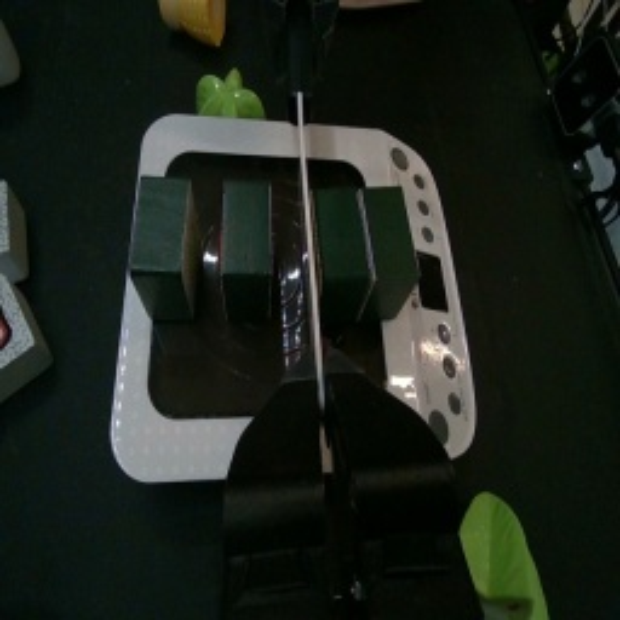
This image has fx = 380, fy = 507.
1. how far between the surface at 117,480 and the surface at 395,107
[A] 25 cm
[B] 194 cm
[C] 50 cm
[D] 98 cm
A
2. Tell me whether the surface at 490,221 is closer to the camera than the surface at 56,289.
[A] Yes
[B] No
B
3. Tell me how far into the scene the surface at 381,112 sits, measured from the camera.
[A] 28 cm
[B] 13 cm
A
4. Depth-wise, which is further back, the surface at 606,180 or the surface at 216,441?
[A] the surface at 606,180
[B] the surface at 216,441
A
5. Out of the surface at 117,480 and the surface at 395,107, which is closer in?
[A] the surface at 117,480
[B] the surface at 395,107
A
